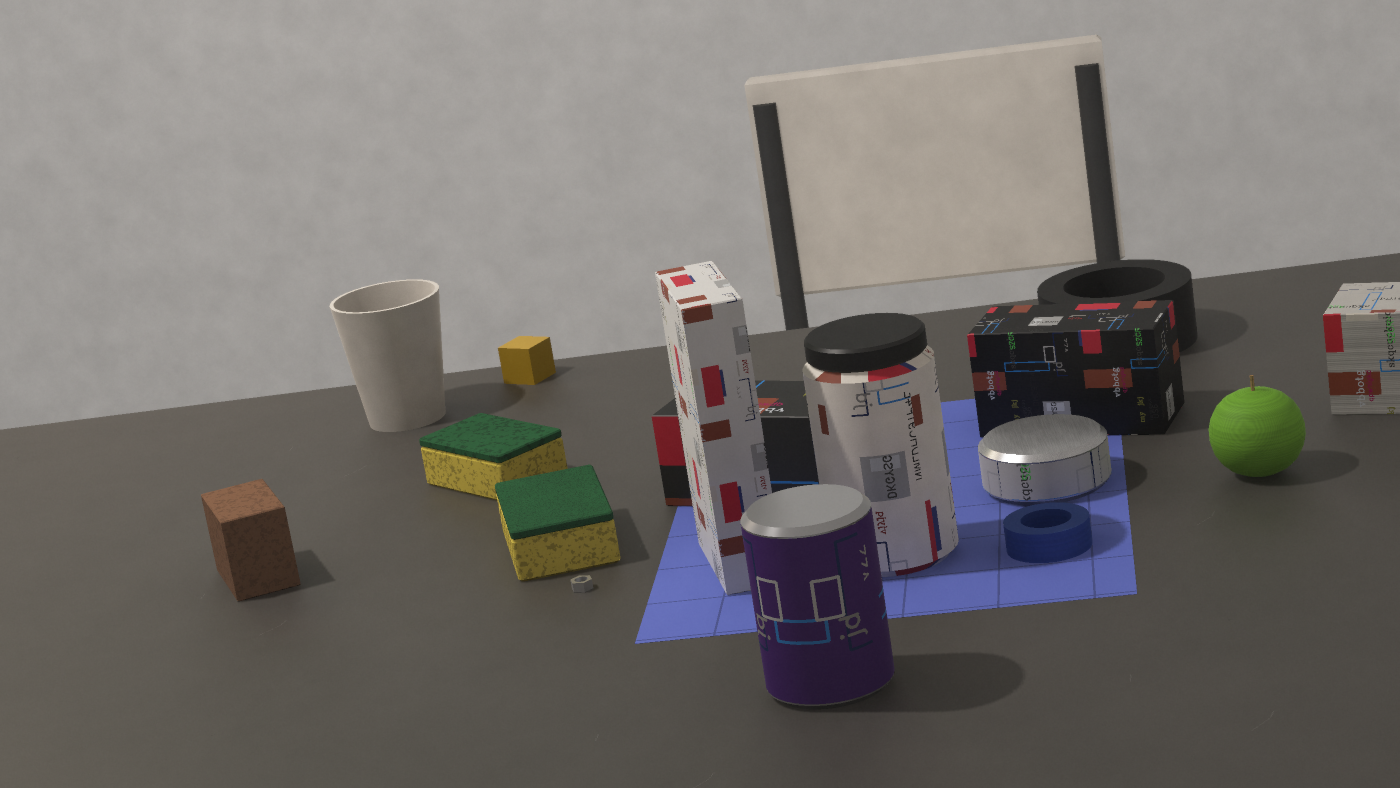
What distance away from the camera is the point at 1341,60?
4.444 meters

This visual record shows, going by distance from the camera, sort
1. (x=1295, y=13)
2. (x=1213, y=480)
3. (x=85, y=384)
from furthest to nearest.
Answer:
(x=85, y=384) → (x=1295, y=13) → (x=1213, y=480)

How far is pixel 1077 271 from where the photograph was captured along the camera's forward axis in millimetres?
2196

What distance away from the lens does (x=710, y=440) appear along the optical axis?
5.819ft

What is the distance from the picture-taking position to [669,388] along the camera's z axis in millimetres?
2232

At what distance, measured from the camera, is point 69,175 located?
4759 millimetres

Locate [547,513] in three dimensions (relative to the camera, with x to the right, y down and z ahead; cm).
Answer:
(-10.0, 7.8, 189.3)

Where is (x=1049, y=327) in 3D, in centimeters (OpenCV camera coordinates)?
(23.9, -4.5, 197.6)

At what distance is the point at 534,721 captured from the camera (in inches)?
65.56

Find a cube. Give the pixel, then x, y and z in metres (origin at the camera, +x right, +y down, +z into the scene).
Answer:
[526,360], at (-0.138, -0.027, 2.290)

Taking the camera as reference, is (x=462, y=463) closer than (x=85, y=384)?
Yes

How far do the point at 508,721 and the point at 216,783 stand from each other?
170mm

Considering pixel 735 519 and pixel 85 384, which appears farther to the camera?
pixel 85 384

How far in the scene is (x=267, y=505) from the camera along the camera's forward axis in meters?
1.928

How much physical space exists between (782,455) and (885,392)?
186 millimetres

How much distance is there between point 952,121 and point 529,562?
5.344ft

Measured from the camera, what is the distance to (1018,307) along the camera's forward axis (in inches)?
79.99

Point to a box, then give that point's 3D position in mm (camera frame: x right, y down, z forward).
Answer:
(715, 410), at (9, 10, 1769)

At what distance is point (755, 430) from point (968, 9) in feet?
9.212
